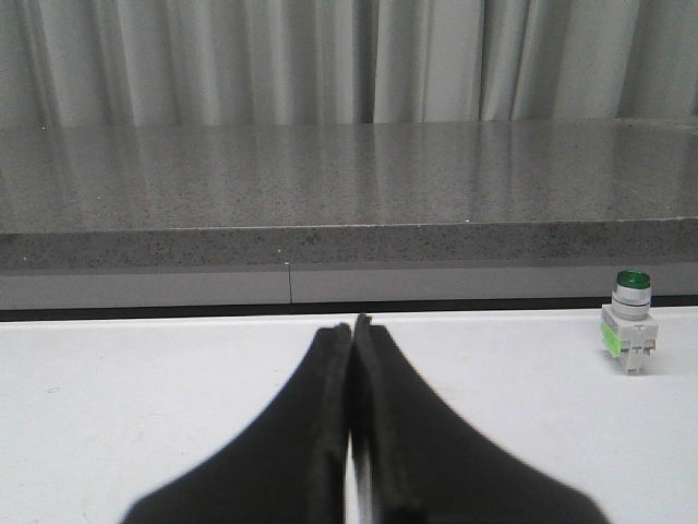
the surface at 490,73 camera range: 1.094 meters
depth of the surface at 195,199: 0.608 meters
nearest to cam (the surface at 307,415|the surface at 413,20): the surface at 307,415
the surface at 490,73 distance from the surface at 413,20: 0.188 meters
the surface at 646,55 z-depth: 1.160 meters
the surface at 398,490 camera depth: 0.061 meters
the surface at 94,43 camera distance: 1.105 meters
